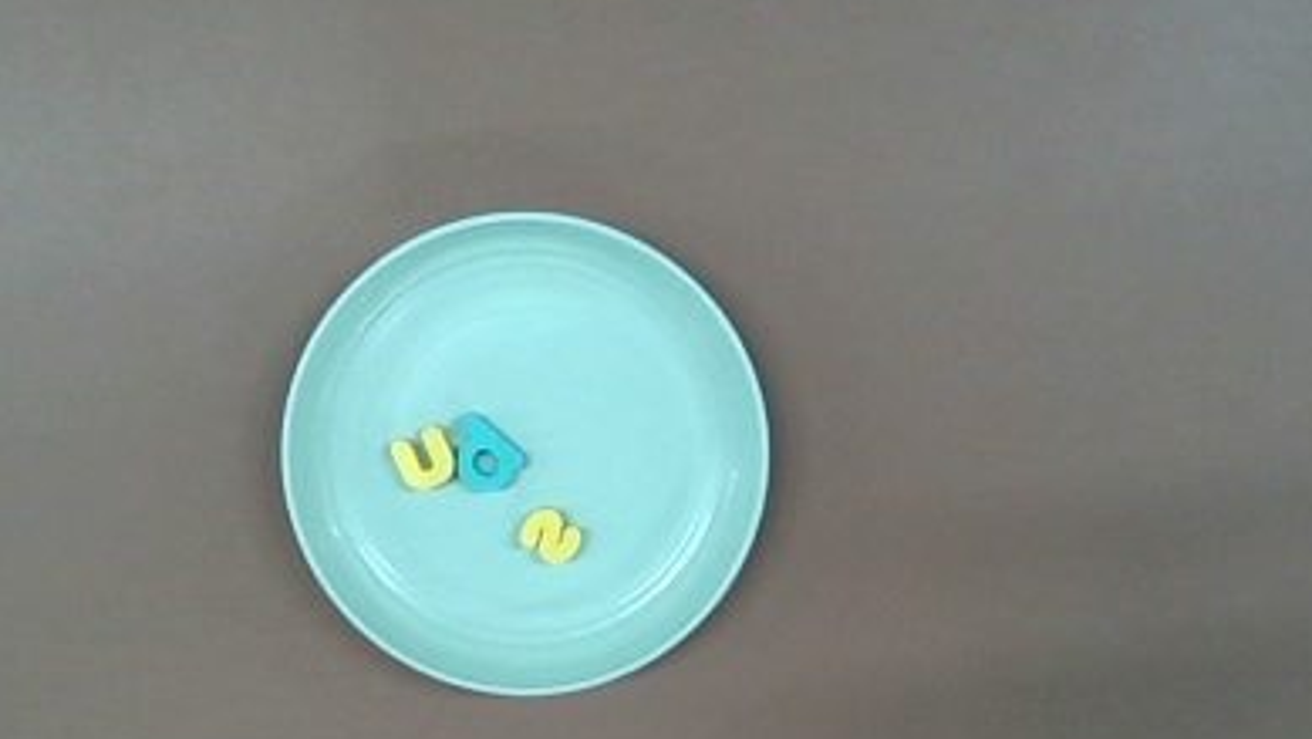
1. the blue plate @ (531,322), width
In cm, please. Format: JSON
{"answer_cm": 19.8}
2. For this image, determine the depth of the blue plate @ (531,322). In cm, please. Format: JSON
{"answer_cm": 54.0}
